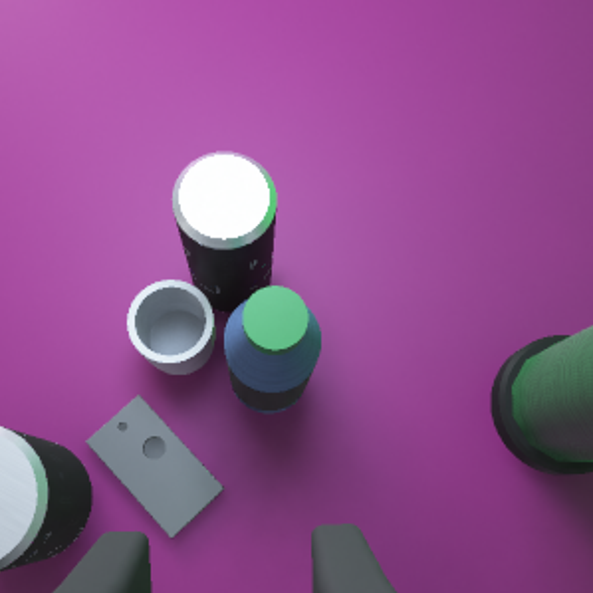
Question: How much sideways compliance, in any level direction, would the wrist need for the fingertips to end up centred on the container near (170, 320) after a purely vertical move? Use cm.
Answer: 12.6 cm.

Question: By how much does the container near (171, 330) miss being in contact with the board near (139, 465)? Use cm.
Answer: 2.0 cm.

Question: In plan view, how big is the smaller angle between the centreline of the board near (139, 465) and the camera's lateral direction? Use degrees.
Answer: 46°.

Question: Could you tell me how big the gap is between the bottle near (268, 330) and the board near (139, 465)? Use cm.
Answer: 4.5 cm.

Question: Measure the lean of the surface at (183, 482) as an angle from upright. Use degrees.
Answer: 90°.

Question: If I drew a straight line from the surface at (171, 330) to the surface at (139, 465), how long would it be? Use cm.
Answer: 8.9 cm.

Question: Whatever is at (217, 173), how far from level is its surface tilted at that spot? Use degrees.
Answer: 0°.

